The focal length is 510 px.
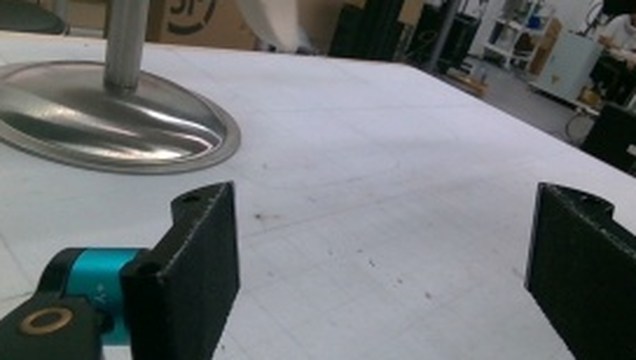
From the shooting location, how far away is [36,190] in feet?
0.719

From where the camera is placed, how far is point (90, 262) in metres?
0.077

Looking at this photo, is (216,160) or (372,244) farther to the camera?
(216,160)

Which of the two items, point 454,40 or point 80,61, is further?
point 454,40

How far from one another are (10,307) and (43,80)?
0.177 metres

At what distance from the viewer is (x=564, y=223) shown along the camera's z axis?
0.090 metres

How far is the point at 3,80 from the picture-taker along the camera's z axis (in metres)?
0.288

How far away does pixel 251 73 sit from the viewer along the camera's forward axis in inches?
18.15

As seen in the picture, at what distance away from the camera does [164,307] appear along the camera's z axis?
69 millimetres

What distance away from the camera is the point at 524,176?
441 mm

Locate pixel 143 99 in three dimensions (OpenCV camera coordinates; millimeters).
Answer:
(-104, -48, 309)

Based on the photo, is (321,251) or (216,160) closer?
(321,251)

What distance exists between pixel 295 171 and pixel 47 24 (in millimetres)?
1024

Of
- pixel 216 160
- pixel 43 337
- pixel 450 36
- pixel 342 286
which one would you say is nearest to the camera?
pixel 43 337

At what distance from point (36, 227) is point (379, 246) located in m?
0.155

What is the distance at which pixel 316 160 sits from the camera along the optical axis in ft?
1.105

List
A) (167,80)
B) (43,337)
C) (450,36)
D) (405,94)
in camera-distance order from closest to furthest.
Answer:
(43,337), (167,80), (405,94), (450,36)

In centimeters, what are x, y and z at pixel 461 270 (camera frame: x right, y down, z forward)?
(7.6, 4.8, 26.6)

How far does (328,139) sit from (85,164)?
17.8cm

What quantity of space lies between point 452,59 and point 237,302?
3.637 m

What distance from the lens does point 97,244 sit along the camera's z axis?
19.9 cm

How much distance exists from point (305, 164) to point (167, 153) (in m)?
0.088

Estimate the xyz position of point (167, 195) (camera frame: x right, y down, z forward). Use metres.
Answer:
(-0.072, 0.007, 0.246)
